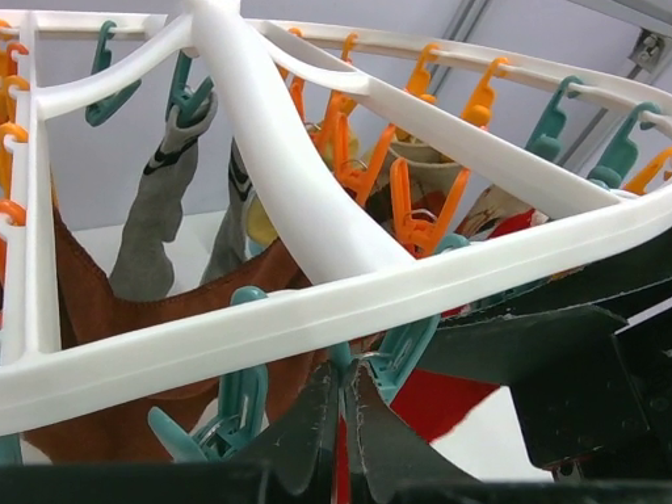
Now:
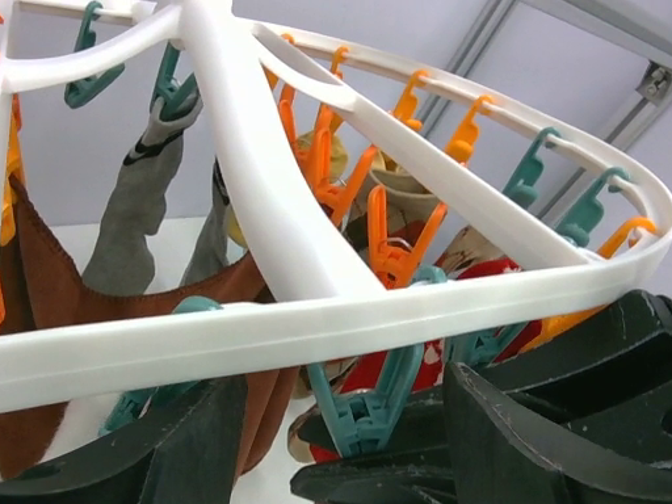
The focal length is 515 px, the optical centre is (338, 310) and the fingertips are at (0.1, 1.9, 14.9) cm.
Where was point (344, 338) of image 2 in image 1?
[385, 309]
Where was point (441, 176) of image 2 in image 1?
[461, 142]
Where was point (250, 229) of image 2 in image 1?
[281, 220]
